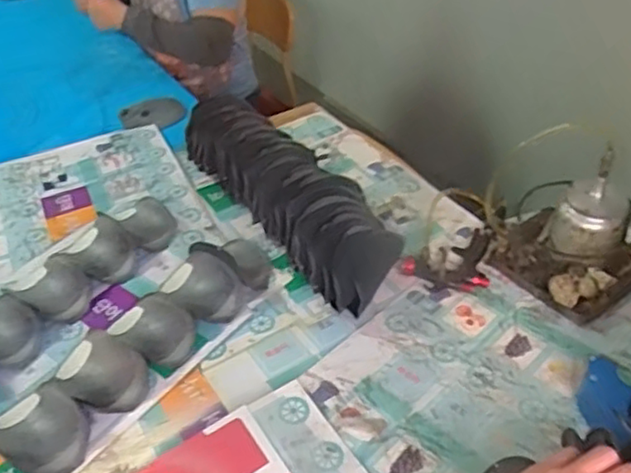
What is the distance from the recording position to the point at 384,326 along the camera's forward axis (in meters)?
1.015

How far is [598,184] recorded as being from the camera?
995 mm

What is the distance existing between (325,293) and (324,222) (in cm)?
12.3

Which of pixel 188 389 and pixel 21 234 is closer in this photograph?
pixel 188 389

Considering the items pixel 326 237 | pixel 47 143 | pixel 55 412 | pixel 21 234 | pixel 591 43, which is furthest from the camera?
pixel 591 43

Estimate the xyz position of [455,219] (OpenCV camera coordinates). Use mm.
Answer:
(257, -31, 1200)

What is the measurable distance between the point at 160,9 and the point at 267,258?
1.013 m

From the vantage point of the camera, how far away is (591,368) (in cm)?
86.3

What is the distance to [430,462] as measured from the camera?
2.736 feet

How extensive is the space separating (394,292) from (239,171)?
0.391 metres

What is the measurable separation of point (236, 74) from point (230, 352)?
1265 mm

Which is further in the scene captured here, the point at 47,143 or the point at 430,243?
the point at 47,143

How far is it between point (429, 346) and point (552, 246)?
27.1 cm

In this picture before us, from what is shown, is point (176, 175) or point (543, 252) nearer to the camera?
point (543, 252)

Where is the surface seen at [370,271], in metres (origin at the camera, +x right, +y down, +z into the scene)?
(0.082, 0.053, 0.985)

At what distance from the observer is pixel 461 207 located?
1198 millimetres

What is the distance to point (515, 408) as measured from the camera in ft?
2.913

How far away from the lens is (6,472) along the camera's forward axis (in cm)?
84.5

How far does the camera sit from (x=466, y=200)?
3.924 ft

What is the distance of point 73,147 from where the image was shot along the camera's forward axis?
4.712 feet

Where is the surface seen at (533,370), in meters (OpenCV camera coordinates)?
(0.316, 0.194, 0.941)

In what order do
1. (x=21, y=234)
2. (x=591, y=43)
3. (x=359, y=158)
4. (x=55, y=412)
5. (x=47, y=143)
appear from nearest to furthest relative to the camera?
(x=55, y=412) → (x=21, y=234) → (x=359, y=158) → (x=47, y=143) → (x=591, y=43)

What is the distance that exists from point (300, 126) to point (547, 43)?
104.7cm
